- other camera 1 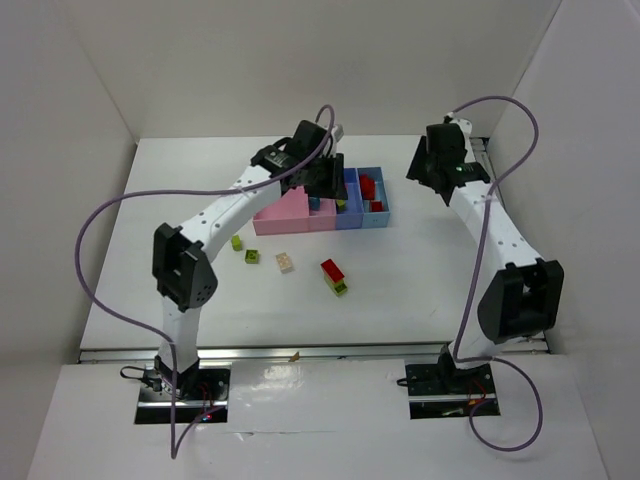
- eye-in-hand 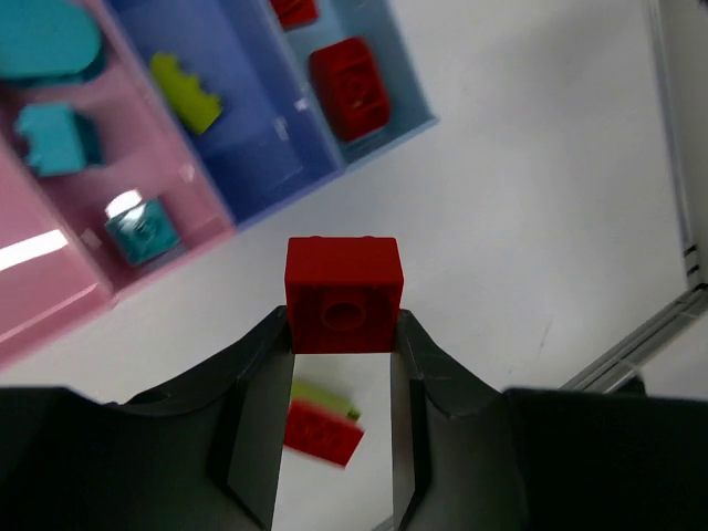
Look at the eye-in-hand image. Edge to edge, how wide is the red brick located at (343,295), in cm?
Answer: 3.2 cm
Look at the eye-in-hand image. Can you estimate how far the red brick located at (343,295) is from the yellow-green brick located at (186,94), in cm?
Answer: 20.3 cm
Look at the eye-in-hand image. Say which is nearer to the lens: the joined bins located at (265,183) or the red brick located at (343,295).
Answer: the red brick
